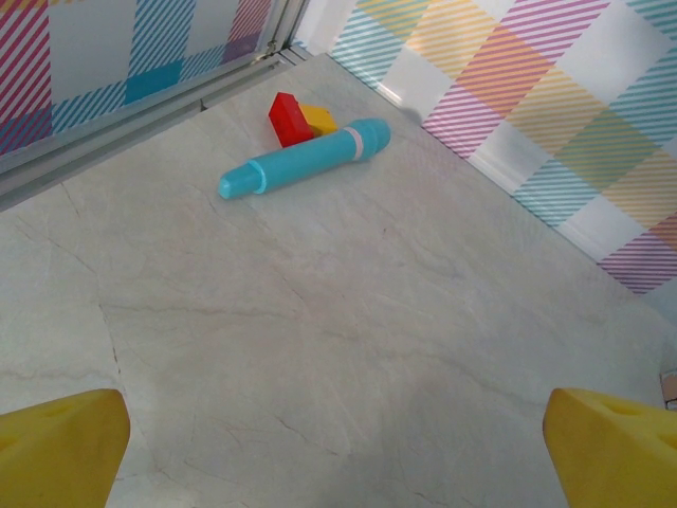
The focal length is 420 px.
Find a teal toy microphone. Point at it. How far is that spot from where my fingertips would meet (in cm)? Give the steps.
Where the fingertips would meet: at (336, 412), depth: about 9.3 cm
Teal toy microphone: at (361, 140), depth: about 45.2 cm
Ahead = object depth - fingertip depth = 45.2 - 9.3 = 35.9 cm
Right of the fingertips: about 3.1 cm
Down from the fingertips: about -16.1 cm
Distance = sqrt(ahead^2 + right^2 + down^2) = sqrt(35.9^2 + 3.1^2 + (-16.1)^2) = 39.5 cm
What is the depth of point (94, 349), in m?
0.249
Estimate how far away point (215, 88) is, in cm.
48.9
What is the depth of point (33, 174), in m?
0.330
